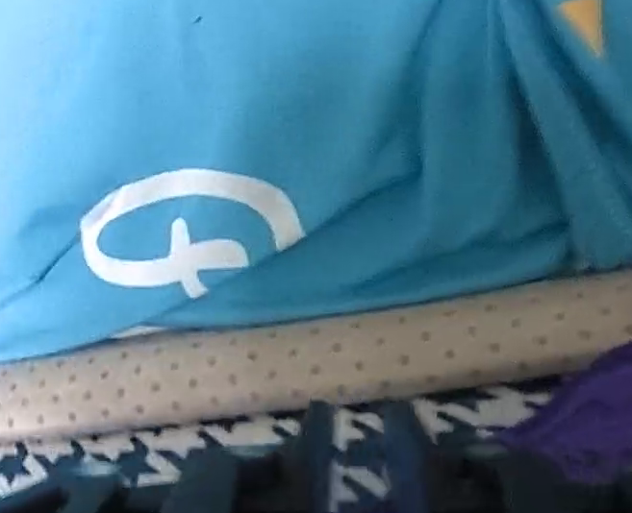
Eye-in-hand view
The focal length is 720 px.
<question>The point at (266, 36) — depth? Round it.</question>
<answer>20 centimetres</answer>
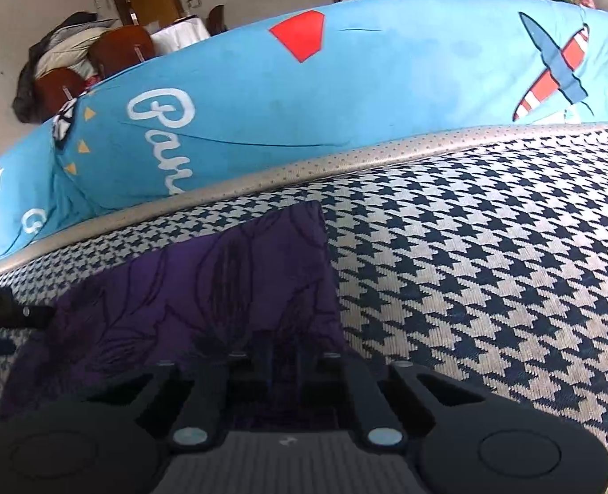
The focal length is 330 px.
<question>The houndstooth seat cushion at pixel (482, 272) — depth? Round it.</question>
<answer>19 centimetres</answer>
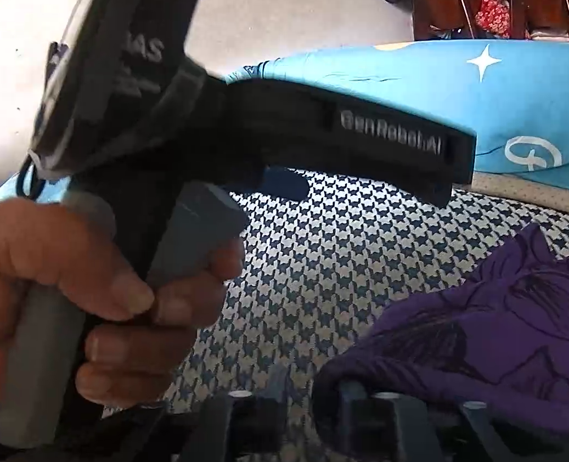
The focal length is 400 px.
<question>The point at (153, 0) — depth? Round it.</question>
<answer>11 centimetres</answer>
